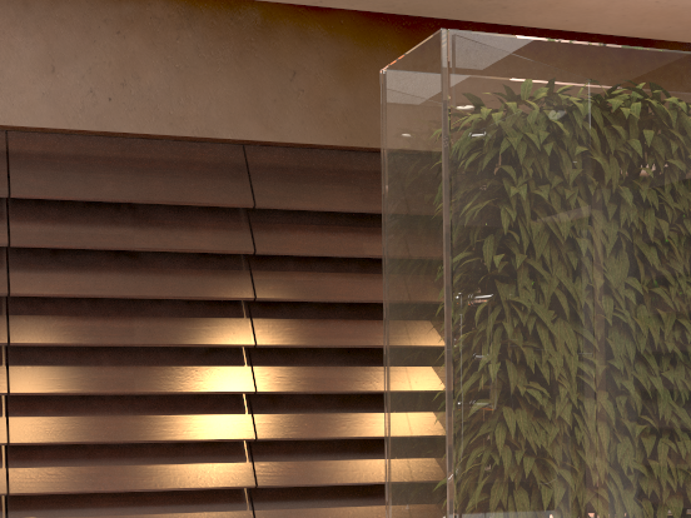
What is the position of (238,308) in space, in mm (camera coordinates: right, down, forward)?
(-439, 202, 4540)

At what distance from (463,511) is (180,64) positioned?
260 cm

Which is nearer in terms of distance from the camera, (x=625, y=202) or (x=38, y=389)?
(x=625, y=202)

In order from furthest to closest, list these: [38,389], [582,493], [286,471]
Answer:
[286,471]
[38,389]
[582,493]

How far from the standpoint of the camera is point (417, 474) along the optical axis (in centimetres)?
270

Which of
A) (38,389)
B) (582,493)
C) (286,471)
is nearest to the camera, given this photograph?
(582,493)

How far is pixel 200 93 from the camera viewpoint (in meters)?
4.58

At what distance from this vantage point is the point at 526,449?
264cm

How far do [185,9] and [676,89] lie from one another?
7.62 ft

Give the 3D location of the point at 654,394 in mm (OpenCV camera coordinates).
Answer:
(753, 335, 2791)

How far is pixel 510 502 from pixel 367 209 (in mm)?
2256

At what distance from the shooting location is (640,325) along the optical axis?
2798 millimetres

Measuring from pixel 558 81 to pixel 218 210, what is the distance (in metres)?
2.07

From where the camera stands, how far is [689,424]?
282 cm

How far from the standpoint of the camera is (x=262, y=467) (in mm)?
4455

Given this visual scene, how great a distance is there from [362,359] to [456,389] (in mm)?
2126

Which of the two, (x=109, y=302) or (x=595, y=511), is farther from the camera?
(x=109, y=302)

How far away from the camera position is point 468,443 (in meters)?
2.59

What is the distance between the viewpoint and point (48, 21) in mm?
4377

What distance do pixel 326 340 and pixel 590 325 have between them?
1966 mm

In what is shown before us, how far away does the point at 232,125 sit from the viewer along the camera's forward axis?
4616 millimetres

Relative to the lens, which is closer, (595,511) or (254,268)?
(595,511)

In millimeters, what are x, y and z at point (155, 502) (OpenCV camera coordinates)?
(-750, 965, 4307)
